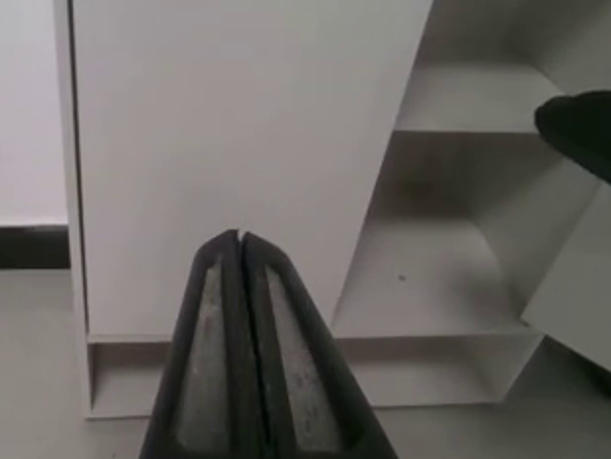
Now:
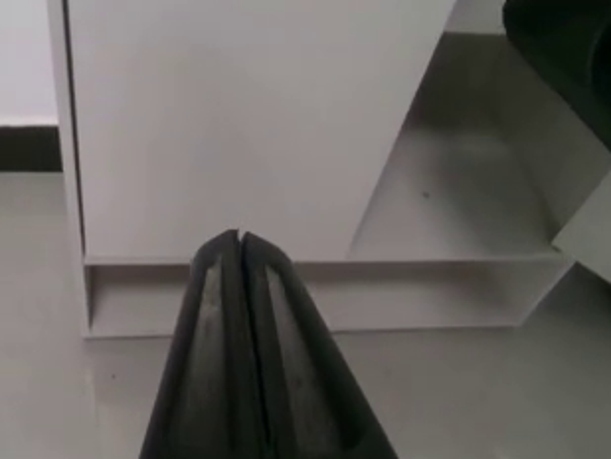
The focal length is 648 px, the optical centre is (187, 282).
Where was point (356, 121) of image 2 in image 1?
[329, 206]
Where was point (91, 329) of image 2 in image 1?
[93, 409]
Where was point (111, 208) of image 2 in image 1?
[113, 289]
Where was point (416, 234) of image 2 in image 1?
[394, 313]
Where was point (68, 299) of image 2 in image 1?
[71, 382]
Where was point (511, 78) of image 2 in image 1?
[472, 174]
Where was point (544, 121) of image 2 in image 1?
[504, 210]
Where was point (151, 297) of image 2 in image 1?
[149, 380]
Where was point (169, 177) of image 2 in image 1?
[164, 259]
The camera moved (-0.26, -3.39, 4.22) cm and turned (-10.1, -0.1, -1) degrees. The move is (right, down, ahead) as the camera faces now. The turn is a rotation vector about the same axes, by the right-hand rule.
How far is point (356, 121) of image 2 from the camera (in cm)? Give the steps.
Same point in image 1: (329, 206)
Lens distortion: small
Corrected for the turn = (329, 206) rotated by (10.1, 0.1, 1) degrees = (338, 89)
Shift in y = 89 − 121 = -32 px
Pixels from centre = 89 − 282 = -193 px
Depth = (focal length × move down − pixels from centre × move ahead) ÷ shift = (648 × (-3.39) − (-193) × 4.22) ÷ (-32) = (-2196.72 − (-814.46)) ÷ (-32) = -1382.26 ÷ (-32) = 43.2 cm
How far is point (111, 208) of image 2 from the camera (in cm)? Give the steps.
Same point in image 1: (113, 289)
Lens distortion: small
Corrected for the turn = (113, 289) rotated by (10.1, 0.1, 1) degrees = (114, 172)
Shift in y = 172 − 208 = -36 px
Pixels from centre = 172 − 282 = -110 px
Depth = (focal length × move down − pixels from centre × move ahead) ÷ shift = (648 × (-3.39) − (-110) × 4.22) ÷ (-36) = (-2196.72 − (-464.2)) ÷ (-36) = -1732.52 ÷ (-36) = 48.1 cm
